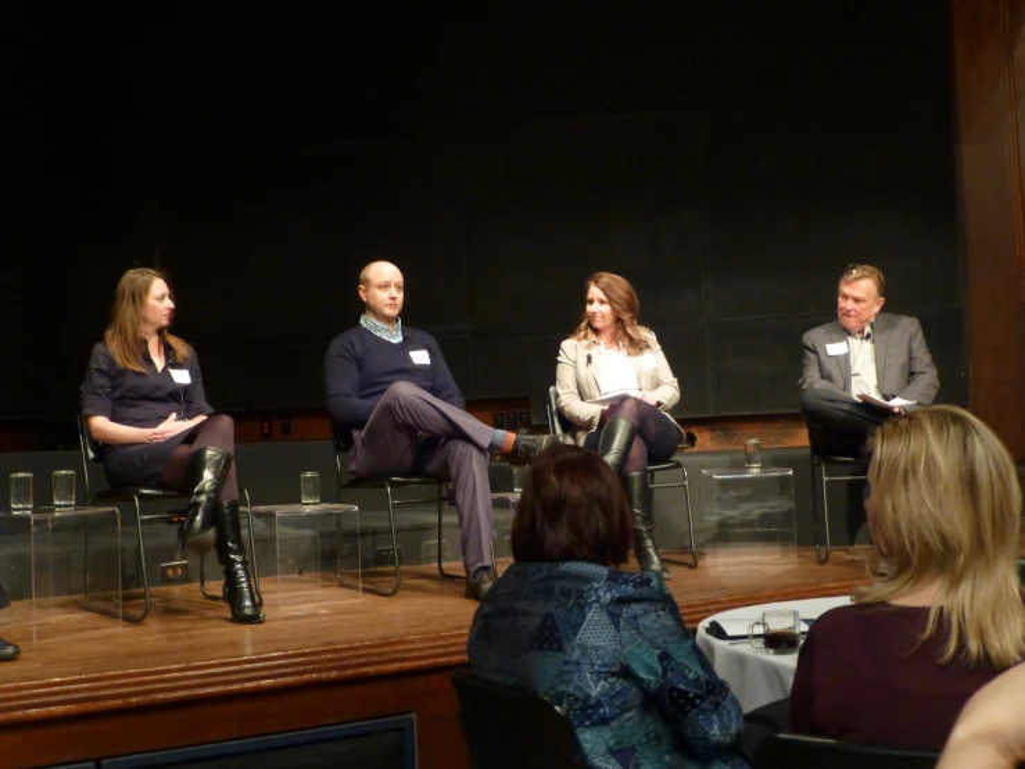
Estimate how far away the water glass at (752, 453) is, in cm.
507.4
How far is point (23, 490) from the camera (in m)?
3.887
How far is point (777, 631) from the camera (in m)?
2.141
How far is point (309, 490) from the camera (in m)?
4.285
